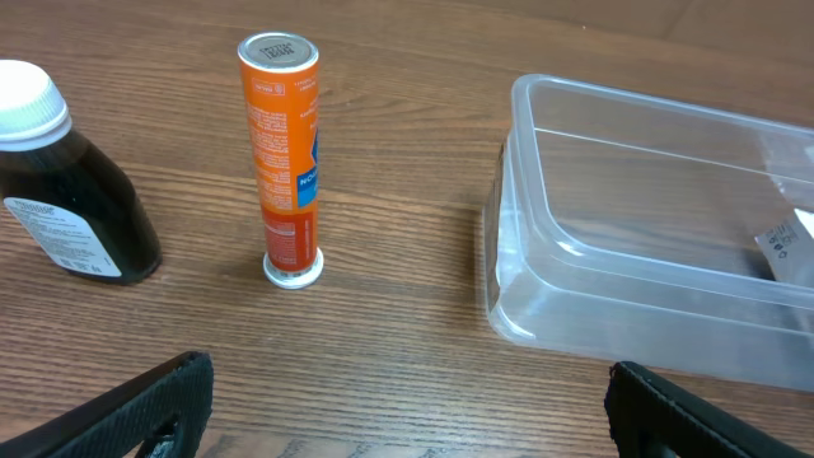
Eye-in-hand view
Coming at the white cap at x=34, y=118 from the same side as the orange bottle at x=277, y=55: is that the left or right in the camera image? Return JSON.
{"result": "right"}
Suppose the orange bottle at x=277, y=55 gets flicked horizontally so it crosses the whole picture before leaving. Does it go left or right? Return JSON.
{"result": "right"}
